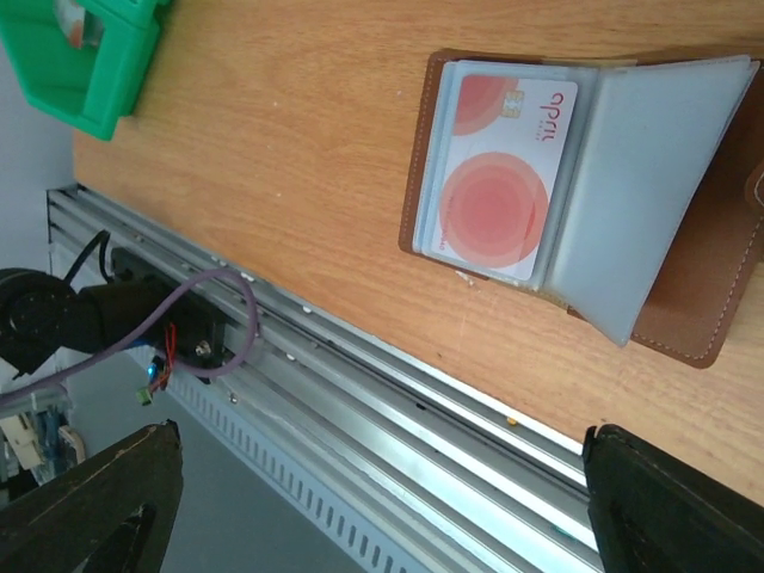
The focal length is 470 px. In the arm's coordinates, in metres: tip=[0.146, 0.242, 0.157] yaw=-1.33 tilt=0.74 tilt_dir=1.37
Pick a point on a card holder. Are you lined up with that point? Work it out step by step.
Card holder: pixel (685, 316)
Going straight down, the gripper lands at: (587, 324)
Error right in the picture ≈ 0.036 m
Error up in the picture ≈ 0.010 m
Picture right, in the arm's axes = (cos(yaw), sin(yaw)) = (cos(-1.33), sin(-1.33)) = (0.238, -0.971)
Picture up, in the arm's axes = (-sin(yaw), cos(yaw)) = (0.971, 0.238)
Move = error right × picture right + error up × picture up = 0.036 × (0.238, -0.971) + 0.010 × (0.971, 0.238) = (0.018, -0.033) m
Target = tip + move = (0.146, 0.242) + (0.018, -0.033) = (0.164, 0.209) m
Distance to move = √(0.018² + (-0.033)²) = 0.038 m
Lined up (within 0.02 m)? 0.038 ≥ 0.02, so no
